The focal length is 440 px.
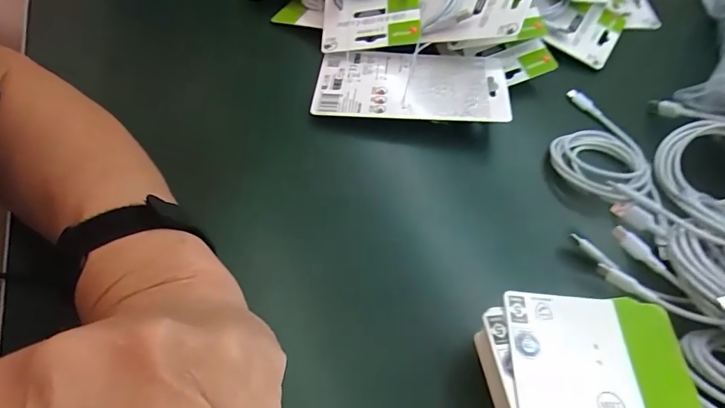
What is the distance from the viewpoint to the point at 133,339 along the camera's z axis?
0.119 metres

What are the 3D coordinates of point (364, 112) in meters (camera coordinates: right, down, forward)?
(0.002, -0.085, 0.403)

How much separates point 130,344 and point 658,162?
1.334 feet

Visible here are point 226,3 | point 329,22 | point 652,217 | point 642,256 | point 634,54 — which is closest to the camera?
point 642,256

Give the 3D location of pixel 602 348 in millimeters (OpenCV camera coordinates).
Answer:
(136, 82, 248)

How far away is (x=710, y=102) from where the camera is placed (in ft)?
1.217

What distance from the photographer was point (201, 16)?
117.6cm

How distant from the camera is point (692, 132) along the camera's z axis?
1.186 ft

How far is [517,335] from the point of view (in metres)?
0.251

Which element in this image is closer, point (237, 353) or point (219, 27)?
point (237, 353)

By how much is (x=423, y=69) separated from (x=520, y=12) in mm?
99

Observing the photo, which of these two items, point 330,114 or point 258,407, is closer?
point 258,407

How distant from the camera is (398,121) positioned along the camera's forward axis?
39.6 cm

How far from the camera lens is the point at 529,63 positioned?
0.429 m

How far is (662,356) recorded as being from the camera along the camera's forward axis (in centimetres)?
24.6

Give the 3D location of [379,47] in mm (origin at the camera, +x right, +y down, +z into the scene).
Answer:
(17, -158, 441)

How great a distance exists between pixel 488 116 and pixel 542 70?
9.6 cm

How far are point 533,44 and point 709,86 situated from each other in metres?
0.150

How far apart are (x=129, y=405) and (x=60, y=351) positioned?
0.023 m

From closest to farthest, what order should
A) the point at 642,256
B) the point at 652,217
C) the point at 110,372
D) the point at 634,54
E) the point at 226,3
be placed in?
the point at 110,372 < the point at 642,256 < the point at 652,217 < the point at 634,54 < the point at 226,3

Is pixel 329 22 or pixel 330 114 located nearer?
pixel 330 114

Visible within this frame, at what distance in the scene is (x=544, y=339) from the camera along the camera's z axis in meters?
0.251
